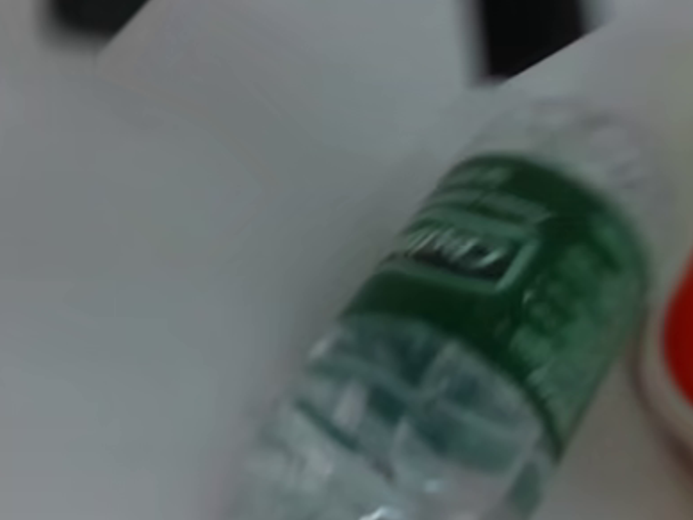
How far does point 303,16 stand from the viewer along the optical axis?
0.300 metres

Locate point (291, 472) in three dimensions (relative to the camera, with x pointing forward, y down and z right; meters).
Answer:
(0.216, 0.043, -0.011)

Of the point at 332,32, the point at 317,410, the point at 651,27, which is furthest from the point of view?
the point at 651,27

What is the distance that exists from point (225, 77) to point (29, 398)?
0.324 feet

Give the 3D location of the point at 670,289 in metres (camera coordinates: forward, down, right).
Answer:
(0.297, 0.008, 0.089)

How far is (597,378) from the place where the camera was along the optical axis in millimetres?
242

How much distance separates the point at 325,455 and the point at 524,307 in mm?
52

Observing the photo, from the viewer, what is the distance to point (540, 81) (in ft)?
1.100

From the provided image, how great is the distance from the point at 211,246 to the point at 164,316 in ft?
0.073

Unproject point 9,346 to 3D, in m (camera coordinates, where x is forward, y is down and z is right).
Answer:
(0.236, 0.019, -0.074)

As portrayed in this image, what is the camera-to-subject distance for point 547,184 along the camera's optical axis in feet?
0.805

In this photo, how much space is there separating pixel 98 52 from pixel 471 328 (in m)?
0.118

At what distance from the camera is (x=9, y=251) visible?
0.795ft

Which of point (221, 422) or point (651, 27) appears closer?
point (221, 422)

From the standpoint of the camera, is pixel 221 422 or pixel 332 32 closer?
pixel 221 422

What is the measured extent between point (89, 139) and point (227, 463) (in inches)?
3.31

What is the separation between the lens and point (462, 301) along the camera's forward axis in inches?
8.87

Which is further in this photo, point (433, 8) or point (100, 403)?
point (433, 8)

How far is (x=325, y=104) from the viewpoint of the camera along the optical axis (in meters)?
0.295

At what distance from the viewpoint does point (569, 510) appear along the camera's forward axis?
0.288 meters

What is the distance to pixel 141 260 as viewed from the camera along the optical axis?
0.256 metres

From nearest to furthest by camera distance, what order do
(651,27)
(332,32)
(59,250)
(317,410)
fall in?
1. (317,410)
2. (59,250)
3. (332,32)
4. (651,27)

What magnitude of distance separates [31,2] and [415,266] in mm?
115
